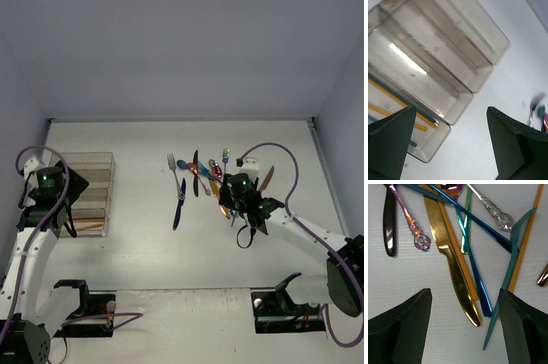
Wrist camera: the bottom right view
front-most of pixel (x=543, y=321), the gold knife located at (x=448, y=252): pixel (x=543, y=321)
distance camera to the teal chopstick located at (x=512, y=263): 22.7 centimeters
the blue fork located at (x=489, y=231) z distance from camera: 23.7 centimeters
